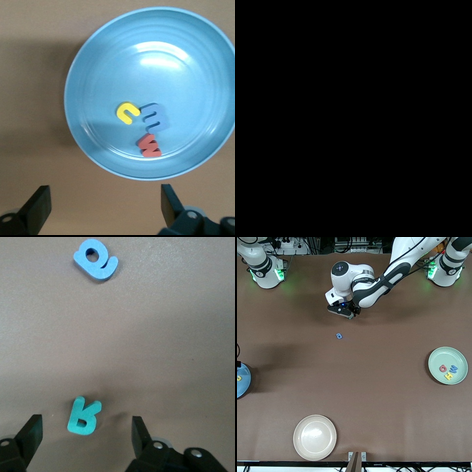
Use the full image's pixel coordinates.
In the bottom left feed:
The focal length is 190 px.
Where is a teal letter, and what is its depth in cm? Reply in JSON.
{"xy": [82, 416], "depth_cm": 17.1}
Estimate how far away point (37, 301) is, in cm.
16.3
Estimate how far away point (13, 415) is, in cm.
18.3
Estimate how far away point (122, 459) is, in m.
0.187
